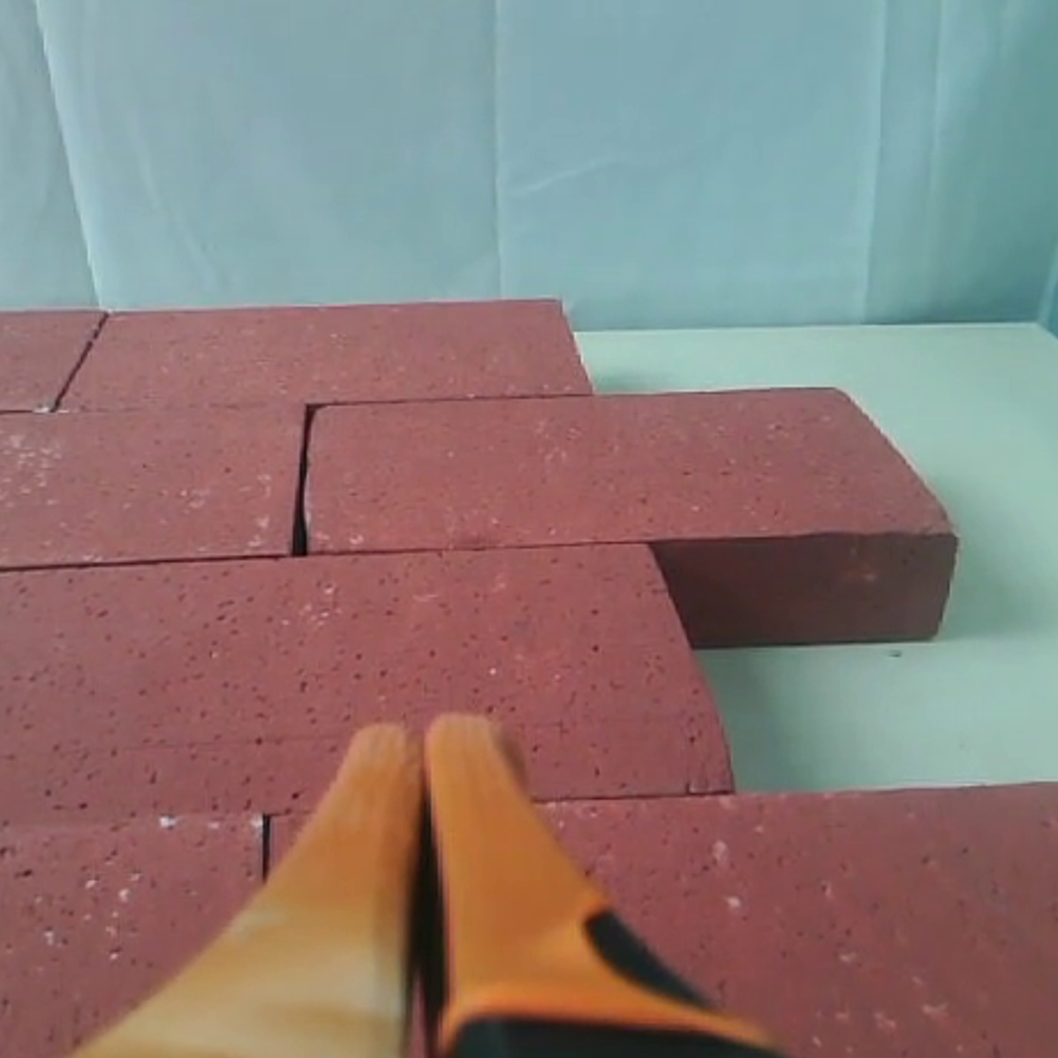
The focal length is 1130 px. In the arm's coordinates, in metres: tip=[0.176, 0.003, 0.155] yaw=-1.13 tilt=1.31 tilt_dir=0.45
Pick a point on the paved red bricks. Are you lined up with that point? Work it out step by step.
Paved red bricks: pixel (298, 660)
Spot straight below the gripper: below the picture
Gap right in the picture ≈ -0.044 m
Gap up in the picture ≈ 0.177 m
Picture right, in the arm's axes = (cos(yaw), sin(yaw)) = (cos(-1.13), sin(-1.13)) = (0.427, -0.904)
Picture up, in the arm's axes = (-sin(yaw), cos(yaw)) = (0.904, 0.427)
Move = gap right · picture right + gap up · picture up = -0.044 · (0.427, -0.904) + 0.177 · (0.904, 0.427) = (0.141, 0.115) m
Goal = tip + move = (0.176, 0.003) + (0.141, 0.115) = (0.317, 0.118) m
Length of the move = √(0.141² + 0.115²) = 0.182 m
Lined up (within 0.02 m)? 0.182 ≥ 0.02, so no
